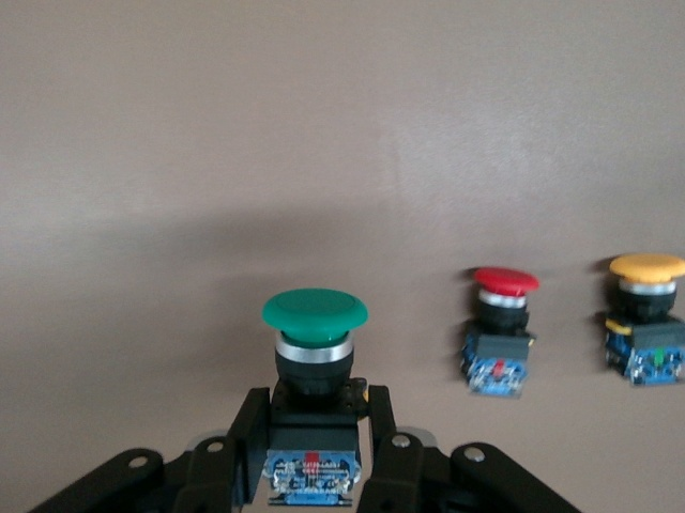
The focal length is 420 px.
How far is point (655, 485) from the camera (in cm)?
29.2
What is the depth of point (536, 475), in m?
0.294
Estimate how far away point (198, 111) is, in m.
0.265
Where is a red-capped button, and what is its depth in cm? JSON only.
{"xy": [498, 280], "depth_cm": 24.7}
